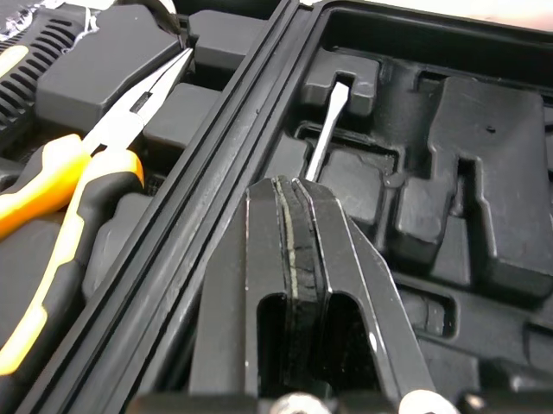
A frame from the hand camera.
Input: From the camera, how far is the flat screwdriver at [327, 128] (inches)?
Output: Estimated at 5.2 inches.
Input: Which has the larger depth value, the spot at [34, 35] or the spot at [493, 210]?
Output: The spot at [34, 35].
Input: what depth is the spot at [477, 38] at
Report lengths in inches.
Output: Roughly 6.0 inches from the viewpoint.
